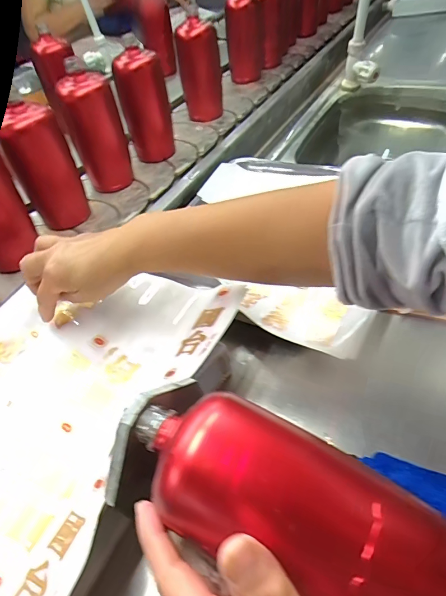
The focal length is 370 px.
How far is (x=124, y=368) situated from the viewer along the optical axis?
13.88 inches

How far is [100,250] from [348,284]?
0.702ft

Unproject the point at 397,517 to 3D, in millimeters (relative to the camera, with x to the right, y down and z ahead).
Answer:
(92, 115, 193)

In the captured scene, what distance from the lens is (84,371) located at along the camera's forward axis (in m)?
0.358

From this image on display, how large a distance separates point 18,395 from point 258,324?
24.4 cm

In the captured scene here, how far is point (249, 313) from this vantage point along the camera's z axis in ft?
1.299

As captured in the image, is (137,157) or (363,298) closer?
(363,298)

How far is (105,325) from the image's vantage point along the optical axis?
40.1 centimetres

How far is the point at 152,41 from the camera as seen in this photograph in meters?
1.034

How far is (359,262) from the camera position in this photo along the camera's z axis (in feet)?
0.831

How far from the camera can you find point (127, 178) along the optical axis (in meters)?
0.648

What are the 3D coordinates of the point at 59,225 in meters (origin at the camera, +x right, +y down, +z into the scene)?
(-0.257, -0.113, 0.580)

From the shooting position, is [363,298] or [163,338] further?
[163,338]

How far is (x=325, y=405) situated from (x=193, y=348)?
143mm

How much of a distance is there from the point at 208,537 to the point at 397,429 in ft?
0.715

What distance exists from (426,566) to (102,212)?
587 millimetres

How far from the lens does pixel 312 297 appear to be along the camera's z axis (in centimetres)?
37.3

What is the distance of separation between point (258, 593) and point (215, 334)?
0.651 ft

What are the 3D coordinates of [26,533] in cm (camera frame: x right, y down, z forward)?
(-14.3, 17.1, 26.8)

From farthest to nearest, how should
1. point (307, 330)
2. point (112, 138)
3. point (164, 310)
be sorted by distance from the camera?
1. point (112, 138)
2. point (164, 310)
3. point (307, 330)

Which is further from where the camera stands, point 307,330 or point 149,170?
point 149,170

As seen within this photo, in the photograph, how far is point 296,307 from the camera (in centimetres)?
39.0

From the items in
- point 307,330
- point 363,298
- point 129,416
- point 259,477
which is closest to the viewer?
point 259,477
